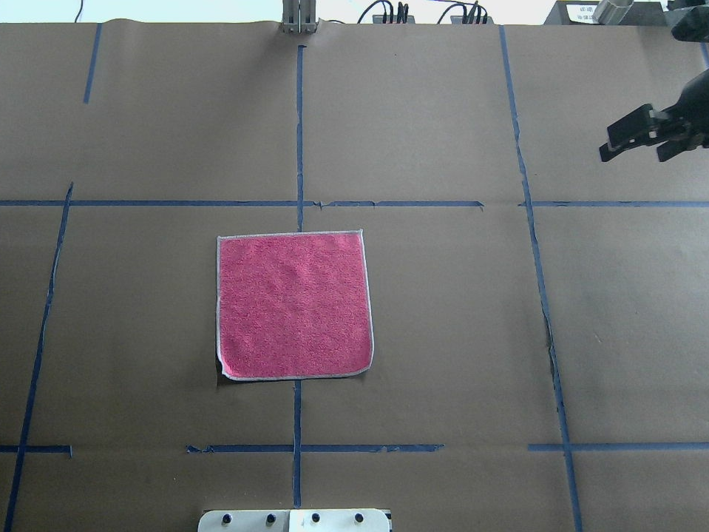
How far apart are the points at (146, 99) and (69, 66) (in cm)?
17.3
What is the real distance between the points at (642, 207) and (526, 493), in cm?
52.9
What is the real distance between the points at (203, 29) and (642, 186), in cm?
87.3
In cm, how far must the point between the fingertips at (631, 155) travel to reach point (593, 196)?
21.6
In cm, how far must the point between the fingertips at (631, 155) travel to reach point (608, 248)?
22.1
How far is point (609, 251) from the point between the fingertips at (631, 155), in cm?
22.3
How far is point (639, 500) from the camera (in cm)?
73.8
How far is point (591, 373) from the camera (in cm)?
79.6
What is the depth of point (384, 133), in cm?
94.8
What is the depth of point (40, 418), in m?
0.76
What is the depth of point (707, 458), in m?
0.76
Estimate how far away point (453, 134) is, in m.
0.95
